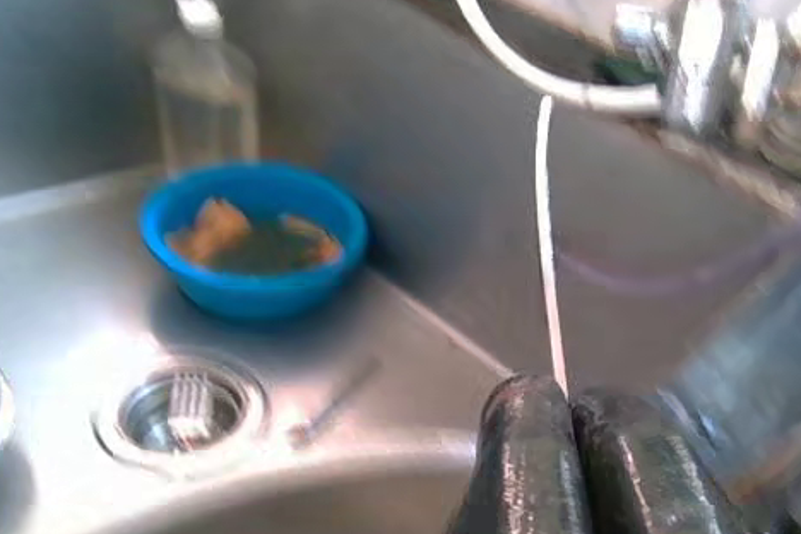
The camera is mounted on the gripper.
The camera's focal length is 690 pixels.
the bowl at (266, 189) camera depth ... 23.2 in
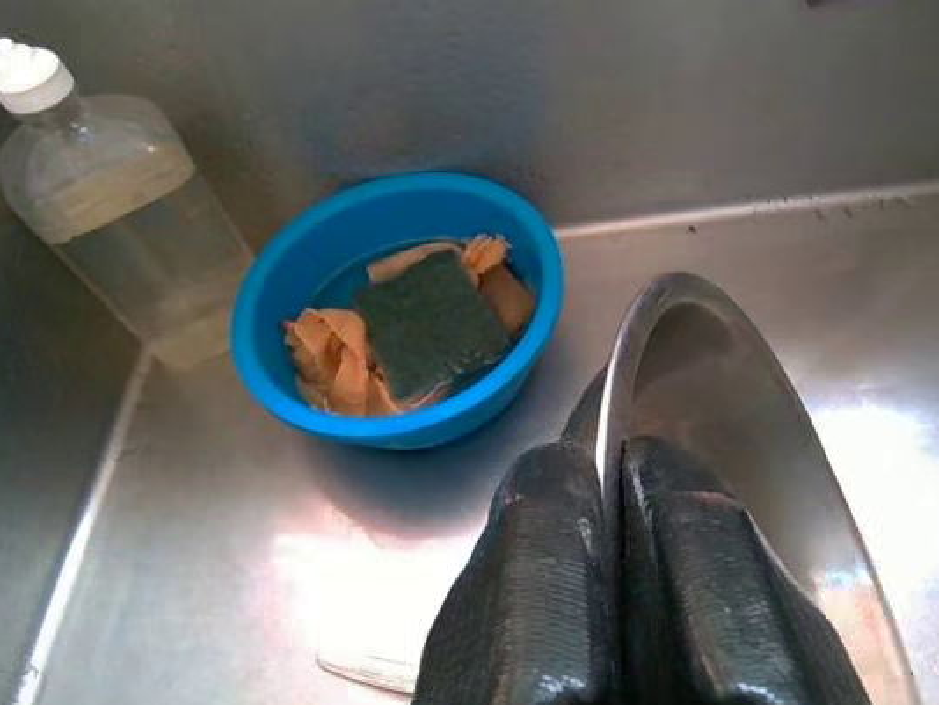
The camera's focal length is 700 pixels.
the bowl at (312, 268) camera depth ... 15.0 in
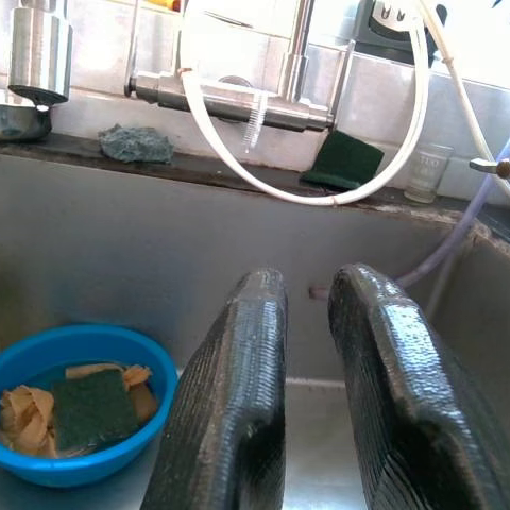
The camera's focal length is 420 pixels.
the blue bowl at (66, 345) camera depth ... 16.4 in
